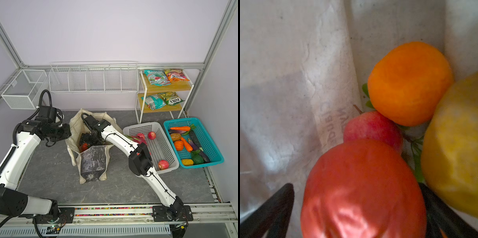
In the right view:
How far apart sideways are the gripper tips and the tomato at [363, 197], and in what direction? -> right 0.6 centimetres
Work out how far the tomato at [363, 197] is from the camera's viewpoint. -> 6.5 centimetres
